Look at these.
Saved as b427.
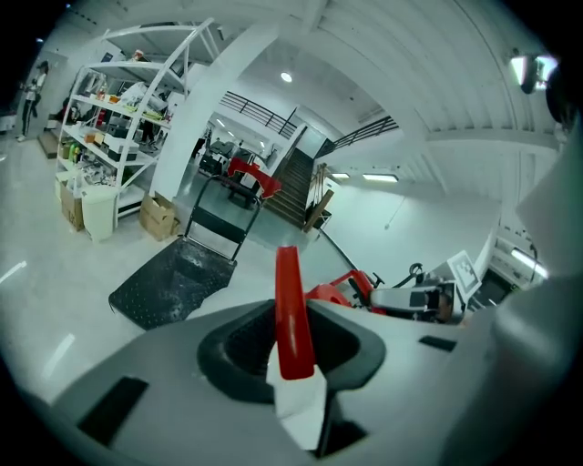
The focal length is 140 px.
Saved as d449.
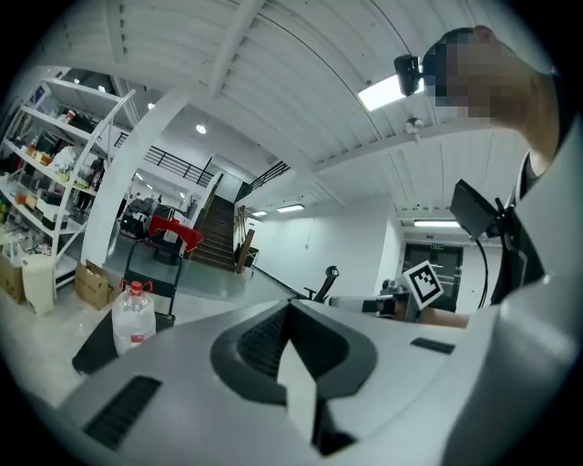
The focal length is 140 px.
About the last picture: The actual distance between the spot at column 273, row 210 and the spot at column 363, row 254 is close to 4.21 metres.
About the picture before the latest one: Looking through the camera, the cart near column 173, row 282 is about 0.72 metres away.
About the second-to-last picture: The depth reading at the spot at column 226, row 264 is 1.16 metres.
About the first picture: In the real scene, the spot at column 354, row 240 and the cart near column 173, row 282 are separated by 3.75 metres, point to point.
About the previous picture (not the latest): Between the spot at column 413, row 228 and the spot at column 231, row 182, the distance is 3.07 metres.
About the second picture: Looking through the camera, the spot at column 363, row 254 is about 2.37 metres away.
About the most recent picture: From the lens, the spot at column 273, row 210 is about 5.79 metres away.
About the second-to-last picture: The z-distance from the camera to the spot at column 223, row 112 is 5.03 metres.
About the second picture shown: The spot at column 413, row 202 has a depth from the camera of 2.22 metres.
